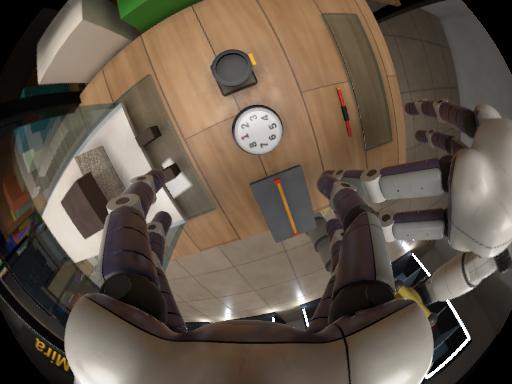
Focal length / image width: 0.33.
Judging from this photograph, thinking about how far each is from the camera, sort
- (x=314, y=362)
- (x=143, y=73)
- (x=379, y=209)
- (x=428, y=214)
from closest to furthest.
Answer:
(x=314, y=362), (x=428, y=214), (x=143, y=73), (x=379, y=209)

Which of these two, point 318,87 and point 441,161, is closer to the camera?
point 441,161

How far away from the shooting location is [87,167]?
0.26 meters

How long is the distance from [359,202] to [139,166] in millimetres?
466

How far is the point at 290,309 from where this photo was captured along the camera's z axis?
2.51 m

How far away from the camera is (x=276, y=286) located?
208.2 centimetres

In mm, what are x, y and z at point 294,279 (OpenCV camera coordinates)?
(518, 1177, 2035)

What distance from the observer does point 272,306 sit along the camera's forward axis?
2.39 metres

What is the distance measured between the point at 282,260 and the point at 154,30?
2070mm

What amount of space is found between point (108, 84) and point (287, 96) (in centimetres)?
49.2

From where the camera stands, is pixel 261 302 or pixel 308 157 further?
pixel 261 302

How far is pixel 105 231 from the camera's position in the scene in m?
0.07

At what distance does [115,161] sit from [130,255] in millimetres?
461

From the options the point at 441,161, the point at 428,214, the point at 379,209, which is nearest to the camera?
the point at 441,161

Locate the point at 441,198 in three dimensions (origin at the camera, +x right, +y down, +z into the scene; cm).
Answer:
(329.5, 11.5, 170.3)

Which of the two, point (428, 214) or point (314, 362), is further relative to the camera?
point (428, 214)

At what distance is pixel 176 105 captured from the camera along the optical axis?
335 millimetres

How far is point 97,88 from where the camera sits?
0.27 m

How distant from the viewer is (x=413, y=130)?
3.933ft

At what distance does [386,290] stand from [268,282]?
90.24 inches

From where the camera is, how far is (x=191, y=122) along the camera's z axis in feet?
1.17

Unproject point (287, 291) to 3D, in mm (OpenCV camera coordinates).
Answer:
(464, 1465, 2175)

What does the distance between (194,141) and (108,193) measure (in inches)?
10.56
